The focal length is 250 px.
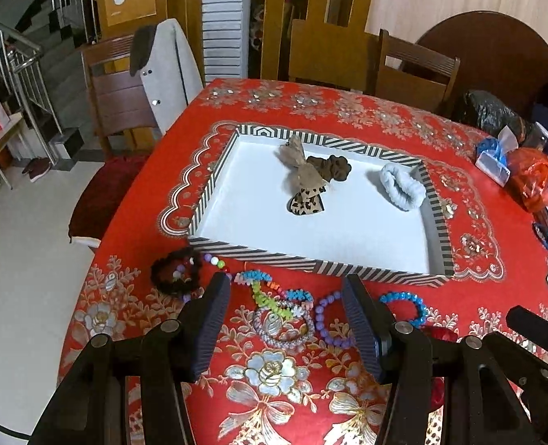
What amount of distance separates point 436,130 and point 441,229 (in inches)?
16.03

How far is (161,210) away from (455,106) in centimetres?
112.6

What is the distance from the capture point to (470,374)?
47 millimetres

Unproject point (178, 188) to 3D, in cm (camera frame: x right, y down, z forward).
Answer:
(-14.3, -5.1, 35.8)

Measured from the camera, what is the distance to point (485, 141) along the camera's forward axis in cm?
47.9

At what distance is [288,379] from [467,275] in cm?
29.9

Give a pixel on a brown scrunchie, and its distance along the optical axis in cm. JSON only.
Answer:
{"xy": [331, 168], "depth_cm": 36.8}

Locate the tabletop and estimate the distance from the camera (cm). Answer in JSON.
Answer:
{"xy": [488, 185], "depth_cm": 42.9}

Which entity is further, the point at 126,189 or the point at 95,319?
the point at 126,189

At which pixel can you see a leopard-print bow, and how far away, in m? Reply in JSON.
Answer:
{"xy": [307, 202], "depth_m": 0.329}

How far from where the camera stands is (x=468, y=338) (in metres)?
0.06

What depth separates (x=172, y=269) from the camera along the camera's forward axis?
27.7 cm

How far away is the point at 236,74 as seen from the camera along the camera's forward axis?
1.03 m

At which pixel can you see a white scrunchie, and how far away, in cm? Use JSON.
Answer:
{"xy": [402, 187], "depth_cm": 34.0}

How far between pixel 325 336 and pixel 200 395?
0.14m

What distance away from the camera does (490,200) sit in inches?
15.59

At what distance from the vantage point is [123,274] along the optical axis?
0.887 ft

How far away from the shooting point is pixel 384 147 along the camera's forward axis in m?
0.45

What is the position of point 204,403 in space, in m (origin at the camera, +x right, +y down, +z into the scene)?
(-0.071, 0.180, 0.195)

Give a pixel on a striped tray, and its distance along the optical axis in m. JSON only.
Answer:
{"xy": [248, 253], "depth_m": 0.269}

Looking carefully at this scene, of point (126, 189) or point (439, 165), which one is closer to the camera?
point (439, 165)
